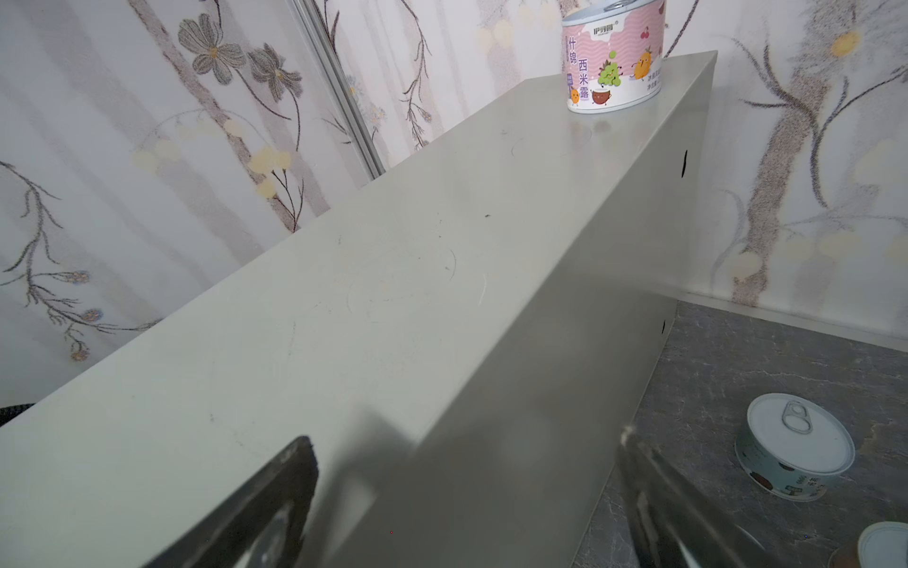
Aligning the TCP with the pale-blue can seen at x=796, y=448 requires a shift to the right.
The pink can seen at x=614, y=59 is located 27 centimetres from the end effector's fingertips.
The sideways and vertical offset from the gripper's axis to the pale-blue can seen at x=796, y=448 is 32 centimetres right and 19 centimetres down.
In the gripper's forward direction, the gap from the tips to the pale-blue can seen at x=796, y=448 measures 14 centimetres.
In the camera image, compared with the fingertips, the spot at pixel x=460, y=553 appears lower.
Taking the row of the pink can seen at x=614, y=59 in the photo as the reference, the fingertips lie below it.
